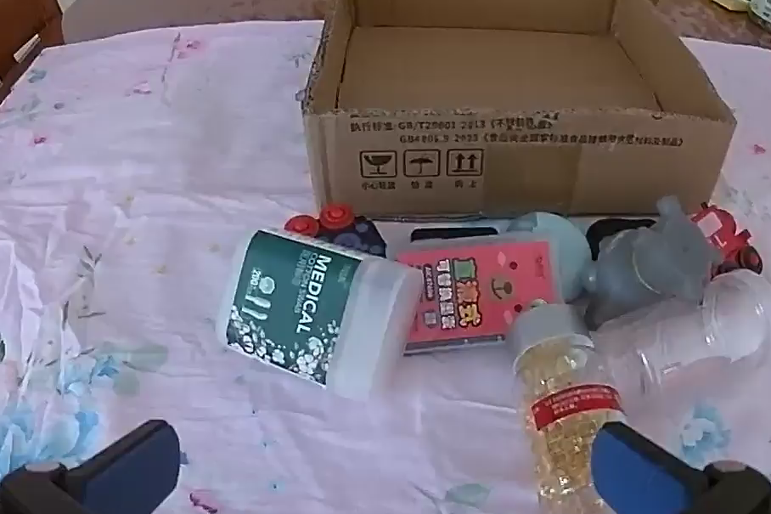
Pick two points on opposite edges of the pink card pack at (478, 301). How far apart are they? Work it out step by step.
Actual size ≈ 5.2 cm
Opposite edges: (472, 239), (483, 343)
Size in the image = sqrt((483 - 472)^2 + (343 - 239)^2) = 105 px
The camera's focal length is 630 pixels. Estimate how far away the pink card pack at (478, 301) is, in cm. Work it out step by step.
Depth = focal length * actual size / size in the image = 630 * 5.2 / 105 = 31.2 cm
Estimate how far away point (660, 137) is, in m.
0.327
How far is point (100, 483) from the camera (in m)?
0.102
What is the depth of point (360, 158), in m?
0.342
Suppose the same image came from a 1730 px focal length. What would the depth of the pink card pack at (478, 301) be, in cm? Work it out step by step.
Depth = focal length * actual size / size in the image = 1730 * 5.2 / 105 = 85.7 cm
